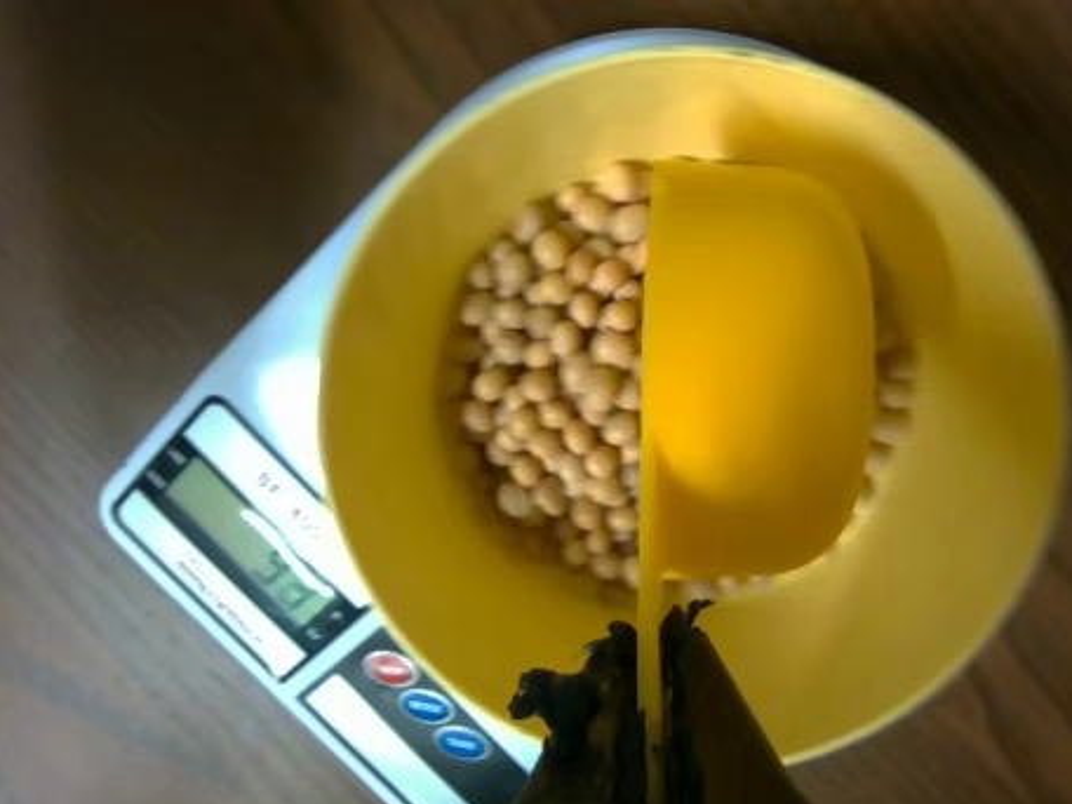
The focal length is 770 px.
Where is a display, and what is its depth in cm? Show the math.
Position in the image: (198, 492)
Edges: (181, 473), (319, 610)
Apparent span = sqrt((319 - 181)**2 + (610 - 473)**2) = 194 px
True span ~ 5.1 cm
Depth = focal length * true span / apparent span = 770 * 5.1 / 194 = 20.2 cm
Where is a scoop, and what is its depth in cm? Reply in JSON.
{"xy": [758, 403], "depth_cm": 9.8}
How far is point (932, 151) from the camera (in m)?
0.108
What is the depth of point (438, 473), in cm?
14.8
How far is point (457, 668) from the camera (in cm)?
13.6
